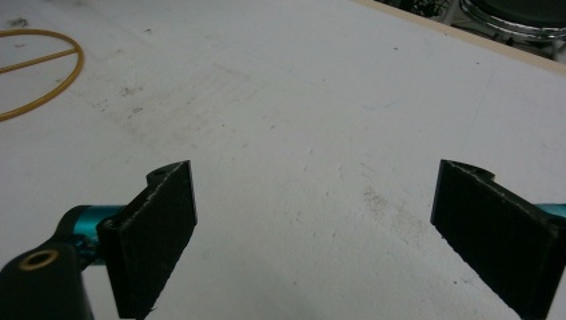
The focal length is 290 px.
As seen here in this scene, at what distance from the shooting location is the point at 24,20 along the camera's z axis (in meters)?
0.36

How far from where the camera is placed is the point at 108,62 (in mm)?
311

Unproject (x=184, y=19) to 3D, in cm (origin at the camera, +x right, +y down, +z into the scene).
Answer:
(-12.7, -18.3, 37.5)

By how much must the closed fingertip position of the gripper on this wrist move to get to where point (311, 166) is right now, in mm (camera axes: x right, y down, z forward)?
(15, -1, 123)

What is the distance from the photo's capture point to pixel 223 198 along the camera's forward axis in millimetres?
214

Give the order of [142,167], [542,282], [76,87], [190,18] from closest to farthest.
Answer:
[542,282]
[142,167]
[76,87]
[190,18]

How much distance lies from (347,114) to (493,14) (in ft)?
2.76

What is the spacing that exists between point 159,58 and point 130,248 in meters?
0.31

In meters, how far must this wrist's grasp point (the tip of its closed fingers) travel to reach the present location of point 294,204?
0.10

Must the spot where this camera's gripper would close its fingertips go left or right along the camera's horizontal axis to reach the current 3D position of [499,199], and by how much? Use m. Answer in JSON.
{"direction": "right", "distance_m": 0.045}

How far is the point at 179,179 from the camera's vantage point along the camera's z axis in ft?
0.28

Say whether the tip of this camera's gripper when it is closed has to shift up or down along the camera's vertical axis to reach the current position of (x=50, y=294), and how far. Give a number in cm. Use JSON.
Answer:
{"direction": "down", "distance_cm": 1.6}

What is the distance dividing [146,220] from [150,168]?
17.4 centimetres

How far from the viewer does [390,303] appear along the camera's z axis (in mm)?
174

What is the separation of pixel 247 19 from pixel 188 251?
1.021ft

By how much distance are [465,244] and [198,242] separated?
0.16 metres

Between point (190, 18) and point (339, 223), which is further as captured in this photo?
point (190, 18)

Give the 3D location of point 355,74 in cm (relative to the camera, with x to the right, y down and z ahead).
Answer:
(8.0, -9.3, 31.6)

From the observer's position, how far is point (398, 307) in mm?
173

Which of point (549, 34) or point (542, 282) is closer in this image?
point (542, 282)

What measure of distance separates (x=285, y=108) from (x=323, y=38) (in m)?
0.14

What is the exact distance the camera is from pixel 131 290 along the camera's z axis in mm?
62

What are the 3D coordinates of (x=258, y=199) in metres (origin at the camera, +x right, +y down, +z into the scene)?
(-0.018, 0.029, 0.215)

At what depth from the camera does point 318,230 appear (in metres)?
0.20

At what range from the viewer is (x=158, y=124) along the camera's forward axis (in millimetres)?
257

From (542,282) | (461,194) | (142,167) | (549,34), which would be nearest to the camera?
(542,282)

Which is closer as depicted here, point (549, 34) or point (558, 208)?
point (558, 208)
